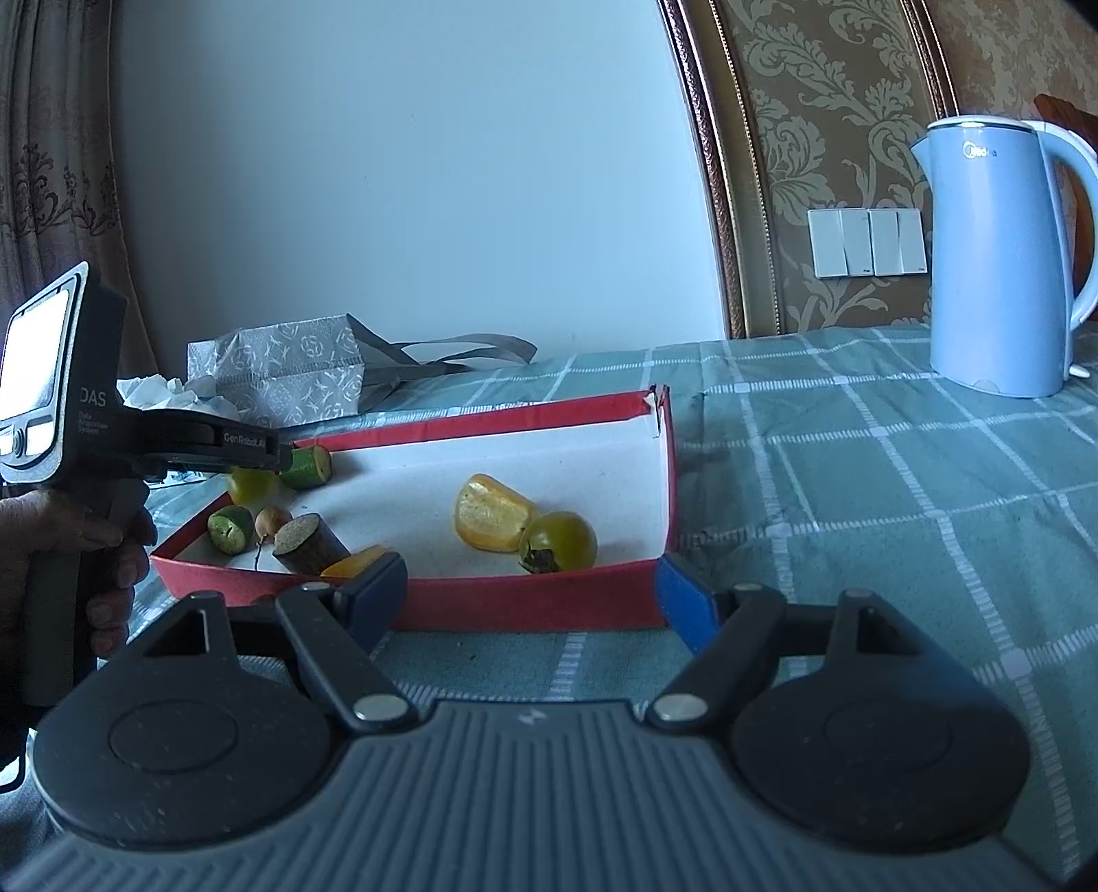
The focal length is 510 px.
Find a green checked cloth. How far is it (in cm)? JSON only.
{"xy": [832, 466], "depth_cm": 26.9}
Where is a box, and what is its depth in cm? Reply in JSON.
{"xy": [600, 456], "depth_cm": 34.0}
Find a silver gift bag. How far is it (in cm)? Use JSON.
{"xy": [314, 370], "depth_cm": 56.1}
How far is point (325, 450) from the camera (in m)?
0.411
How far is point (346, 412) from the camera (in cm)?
54.8
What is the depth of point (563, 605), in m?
0.191
